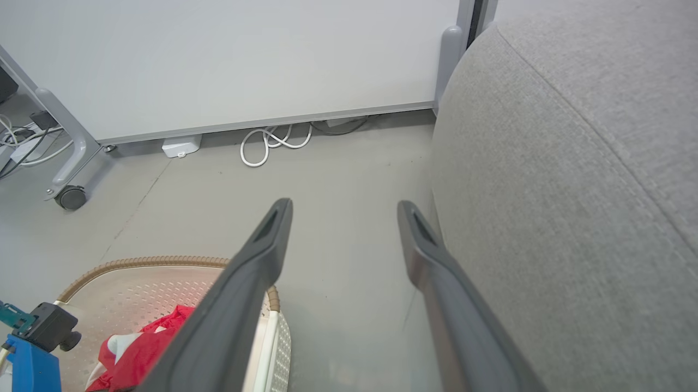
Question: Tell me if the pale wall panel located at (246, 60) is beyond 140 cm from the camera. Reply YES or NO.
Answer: NO

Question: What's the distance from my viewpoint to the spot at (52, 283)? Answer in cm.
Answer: roughly 51.2 cm

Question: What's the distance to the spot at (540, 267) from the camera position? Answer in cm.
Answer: roughly 14.9 cm

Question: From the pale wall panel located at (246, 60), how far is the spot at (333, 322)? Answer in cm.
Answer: roughly 54.5 cm

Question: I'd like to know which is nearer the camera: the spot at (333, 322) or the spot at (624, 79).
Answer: the spot at (624, 79)

